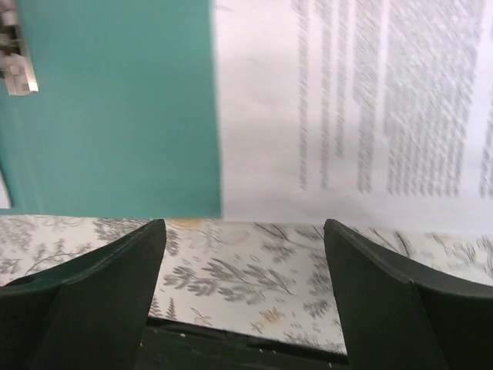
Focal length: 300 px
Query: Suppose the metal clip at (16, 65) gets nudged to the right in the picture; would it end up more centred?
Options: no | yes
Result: yes
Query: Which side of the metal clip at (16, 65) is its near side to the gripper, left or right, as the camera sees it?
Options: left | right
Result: right
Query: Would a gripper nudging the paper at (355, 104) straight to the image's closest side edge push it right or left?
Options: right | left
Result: right
